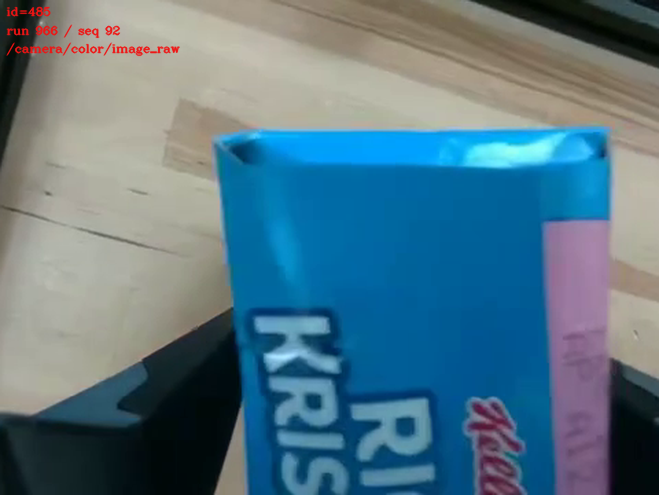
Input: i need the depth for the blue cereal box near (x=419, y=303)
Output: Approx. 0.060 m.
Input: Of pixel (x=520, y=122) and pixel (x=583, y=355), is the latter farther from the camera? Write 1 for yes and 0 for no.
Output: 0
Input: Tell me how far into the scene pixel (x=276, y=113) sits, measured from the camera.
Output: Approx. 0.165 m.
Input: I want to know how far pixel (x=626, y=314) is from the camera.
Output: Approx. 0.185 m.
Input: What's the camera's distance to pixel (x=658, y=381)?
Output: Approx. 0.069 m.
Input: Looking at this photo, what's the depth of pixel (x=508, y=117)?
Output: Approx. 0.178 m.
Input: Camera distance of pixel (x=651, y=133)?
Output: Approx. 0.187 m.
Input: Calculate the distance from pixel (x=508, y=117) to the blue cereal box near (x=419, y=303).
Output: Approx. 0.145 m.
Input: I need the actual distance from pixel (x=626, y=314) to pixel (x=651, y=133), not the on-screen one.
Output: Approx. 0.077 m.
